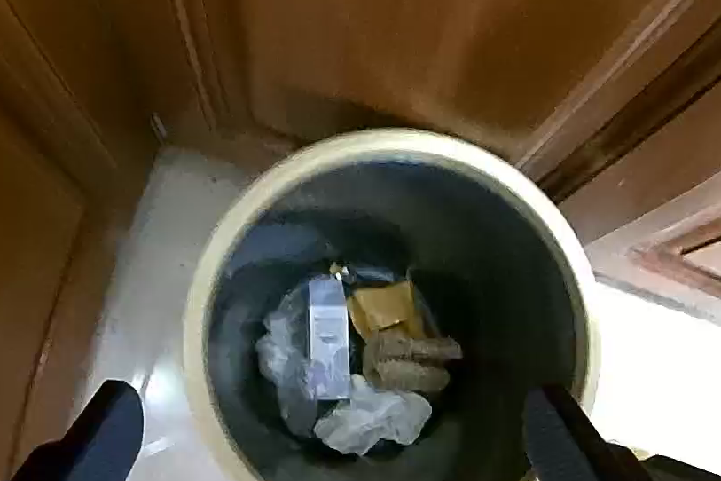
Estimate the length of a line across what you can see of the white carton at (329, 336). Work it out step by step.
True span ≈ 11.1 cm
Opposite edges: (329, 275), (329, 400)
Span in the image = 400 - 275 = 125 px
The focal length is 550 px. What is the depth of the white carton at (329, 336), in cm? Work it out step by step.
Depth = focal length × true span / span in the image = 550 × 11.1 / 125 = 48.8 cm
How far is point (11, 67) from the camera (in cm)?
23.9
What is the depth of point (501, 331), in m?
0.403
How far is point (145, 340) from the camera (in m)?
0.483
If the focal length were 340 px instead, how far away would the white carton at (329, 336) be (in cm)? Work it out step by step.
Depth = focal length × true span / span in the image = 340 × 11.1 / 125 = 30.2 cm
